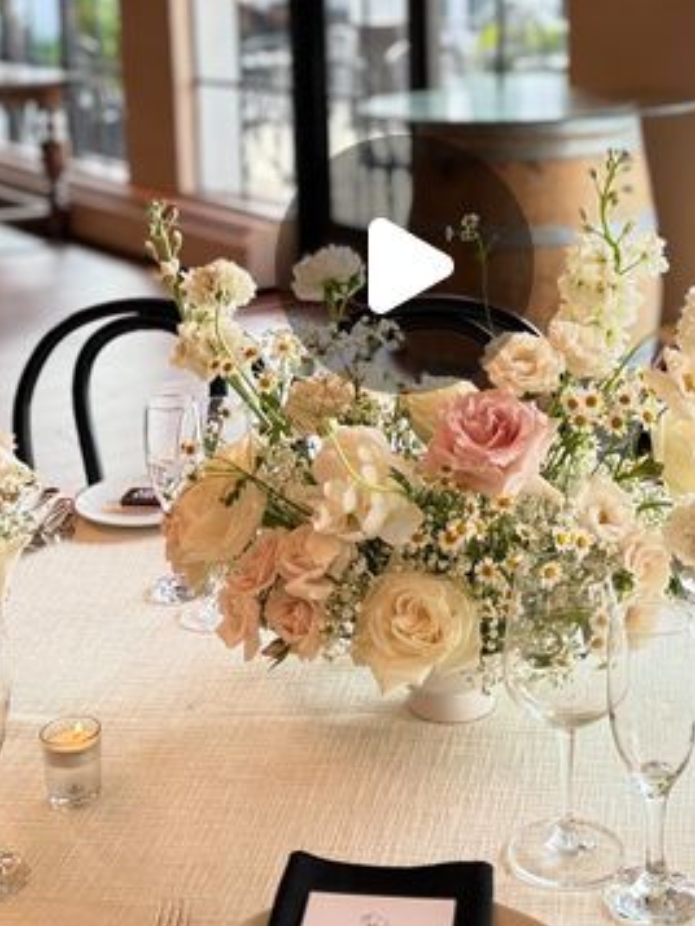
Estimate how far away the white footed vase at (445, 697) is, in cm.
142.0
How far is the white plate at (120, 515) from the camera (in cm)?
196.1
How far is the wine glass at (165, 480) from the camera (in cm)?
165.6
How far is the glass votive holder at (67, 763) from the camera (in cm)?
130.6
